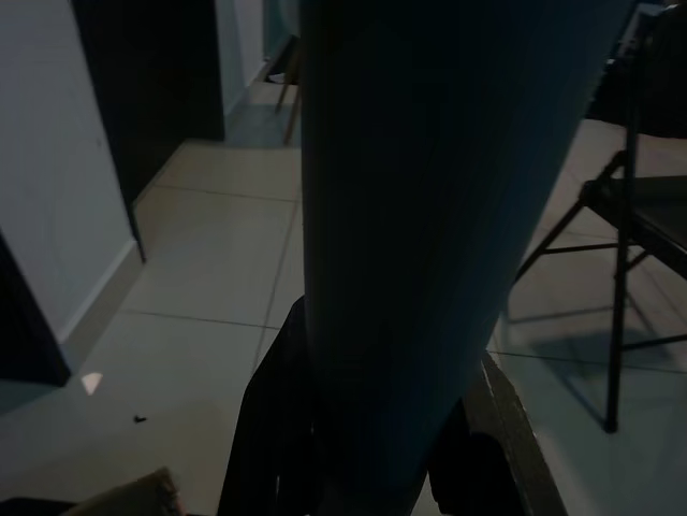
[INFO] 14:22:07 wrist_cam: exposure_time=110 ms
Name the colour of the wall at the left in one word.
White

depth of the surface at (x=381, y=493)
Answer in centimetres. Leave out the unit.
7.3

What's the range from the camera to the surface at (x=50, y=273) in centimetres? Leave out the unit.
78.3

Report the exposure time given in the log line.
The logged exposure time is 110 ms.

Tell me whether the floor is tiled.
Yes, it is tiled.

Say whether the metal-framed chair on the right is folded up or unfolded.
The chair is unfolded and standing on the floor.

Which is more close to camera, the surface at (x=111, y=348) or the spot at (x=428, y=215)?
spot at (x=428, y=215)

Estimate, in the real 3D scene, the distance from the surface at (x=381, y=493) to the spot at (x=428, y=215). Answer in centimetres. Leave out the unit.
5.1

